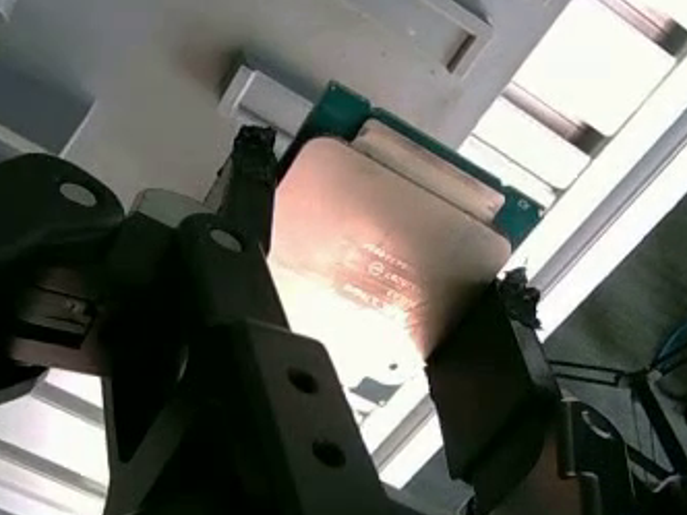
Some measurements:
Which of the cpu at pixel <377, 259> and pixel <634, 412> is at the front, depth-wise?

The cpu at pixel <377, 259>.

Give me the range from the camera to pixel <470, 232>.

Approx. 14.5 centimetres.

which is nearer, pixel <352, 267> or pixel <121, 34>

Pixel <352, 267>.

